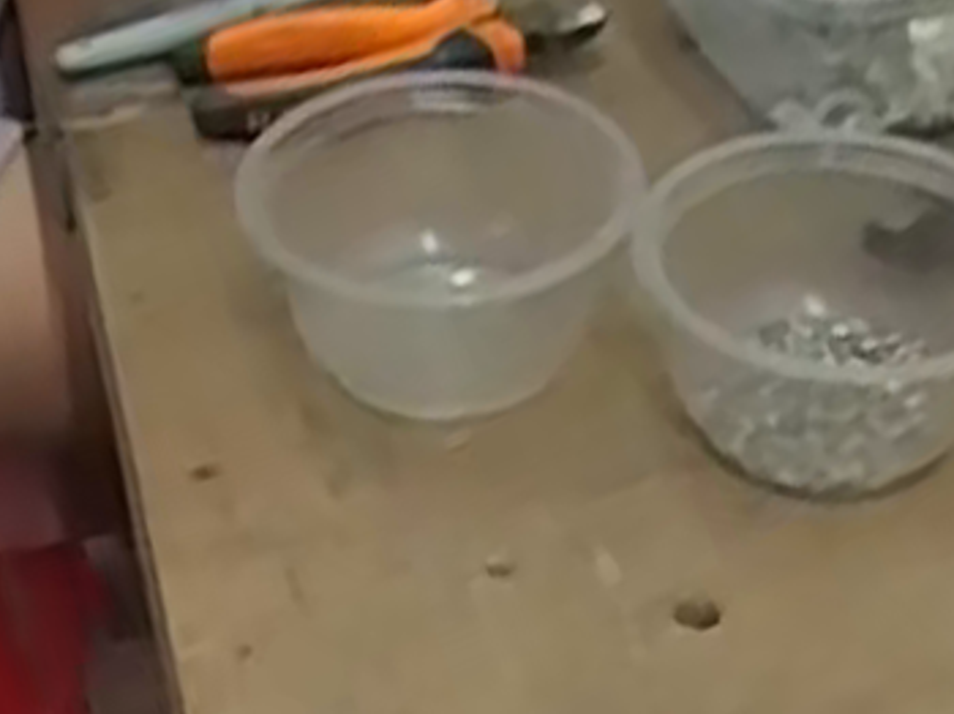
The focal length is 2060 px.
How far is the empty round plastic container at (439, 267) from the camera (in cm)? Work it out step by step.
Edges: (235, 189), (644, 189)
Actual span ≈ 12.3 cm
Span in the image = 644 − 235 = 409 px
Distance from the camera = focal length × actual span / span in the image = 2060 × 12.3 / 409 = 62.0 cm
